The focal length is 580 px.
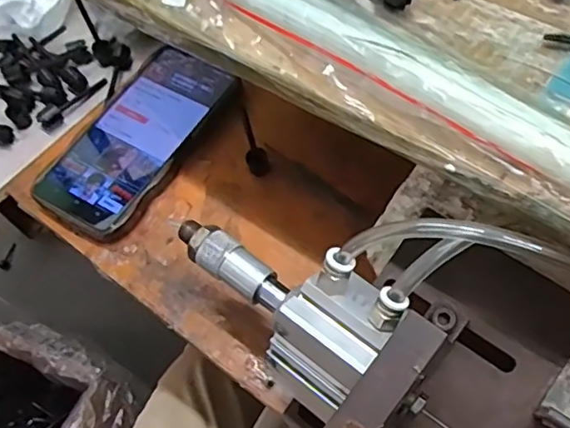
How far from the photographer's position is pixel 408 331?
24.6 cm

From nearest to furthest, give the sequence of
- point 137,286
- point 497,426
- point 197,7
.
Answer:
point 497,426
point 197,7
point 137,286

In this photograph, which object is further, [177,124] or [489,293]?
[177,124]

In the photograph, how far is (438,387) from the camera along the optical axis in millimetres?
297

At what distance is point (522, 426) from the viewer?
11.03 inches

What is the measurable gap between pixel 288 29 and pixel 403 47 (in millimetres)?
60

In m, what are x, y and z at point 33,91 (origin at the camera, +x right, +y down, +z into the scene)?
(-0.195, -0.093, 0.481)

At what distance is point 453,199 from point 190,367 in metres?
0.313

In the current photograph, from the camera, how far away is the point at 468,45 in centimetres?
28.8

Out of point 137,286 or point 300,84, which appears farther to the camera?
point 137,286

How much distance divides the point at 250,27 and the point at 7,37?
0.290 metres

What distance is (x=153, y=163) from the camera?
0.430 m

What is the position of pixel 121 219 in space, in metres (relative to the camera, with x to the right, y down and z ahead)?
(-0.112, 0.006, 0.409)

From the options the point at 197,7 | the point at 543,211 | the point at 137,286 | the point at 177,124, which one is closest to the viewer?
the point at 543,211

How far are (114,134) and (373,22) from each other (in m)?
0.233

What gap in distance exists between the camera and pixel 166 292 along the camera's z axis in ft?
1.274

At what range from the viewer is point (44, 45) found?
0.510 meters

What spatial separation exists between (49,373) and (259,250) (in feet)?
1.335

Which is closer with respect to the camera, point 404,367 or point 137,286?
point 404,367

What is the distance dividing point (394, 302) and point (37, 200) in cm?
28.7

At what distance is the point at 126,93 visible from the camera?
474 millimetres

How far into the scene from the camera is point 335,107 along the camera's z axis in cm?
28.1

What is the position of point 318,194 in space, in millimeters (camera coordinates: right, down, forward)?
(24, -12, 411)
